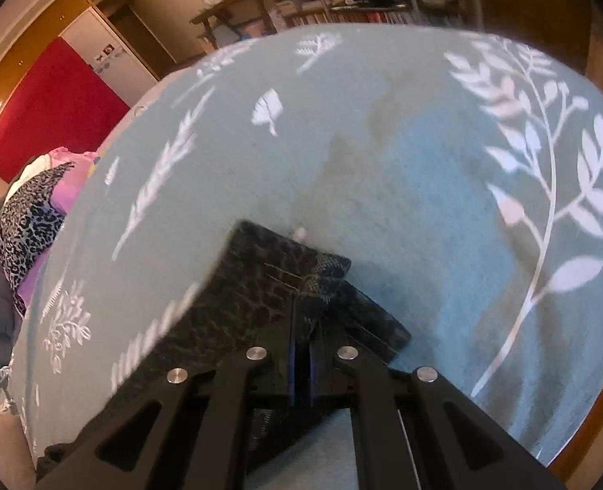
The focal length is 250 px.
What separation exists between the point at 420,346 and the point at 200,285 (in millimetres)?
163

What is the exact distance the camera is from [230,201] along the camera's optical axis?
0.720 ft

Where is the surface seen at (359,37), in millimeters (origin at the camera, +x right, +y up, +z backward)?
(88, 308, -275)

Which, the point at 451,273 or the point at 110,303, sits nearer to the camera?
the point at 451,273

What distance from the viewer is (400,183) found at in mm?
145

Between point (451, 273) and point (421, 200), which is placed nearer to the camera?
point (451, 273)

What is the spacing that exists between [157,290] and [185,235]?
6.1cm

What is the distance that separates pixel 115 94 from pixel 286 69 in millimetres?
3236

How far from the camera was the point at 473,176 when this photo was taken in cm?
12.5

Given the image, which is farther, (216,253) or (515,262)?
(216,253)

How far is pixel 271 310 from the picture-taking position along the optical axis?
0.136 m

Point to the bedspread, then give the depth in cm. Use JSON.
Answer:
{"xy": [384, 156], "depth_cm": 15.9}

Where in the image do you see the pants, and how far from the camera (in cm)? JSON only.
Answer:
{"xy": [260, 283], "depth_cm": 14.4}

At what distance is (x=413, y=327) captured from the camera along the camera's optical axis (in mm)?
110

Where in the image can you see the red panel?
(54,106)

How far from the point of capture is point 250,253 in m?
0.154

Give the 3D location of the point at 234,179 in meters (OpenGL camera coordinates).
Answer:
(-0.064, 0.063, -0.232)

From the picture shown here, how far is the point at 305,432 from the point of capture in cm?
10.4

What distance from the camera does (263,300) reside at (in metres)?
0.139

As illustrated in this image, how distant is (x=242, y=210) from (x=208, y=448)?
0.605 feet
